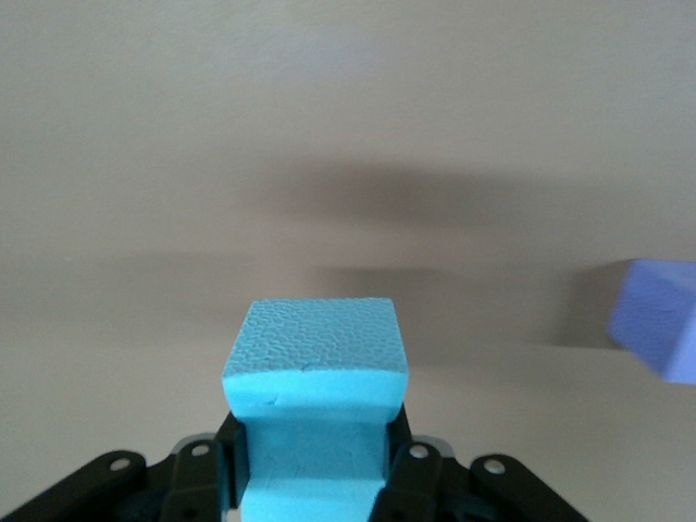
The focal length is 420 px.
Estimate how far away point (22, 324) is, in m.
0.30
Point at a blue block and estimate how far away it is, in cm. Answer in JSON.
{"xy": [654, 320], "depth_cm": 26.5}
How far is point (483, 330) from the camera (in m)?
0.31
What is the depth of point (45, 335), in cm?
30.0
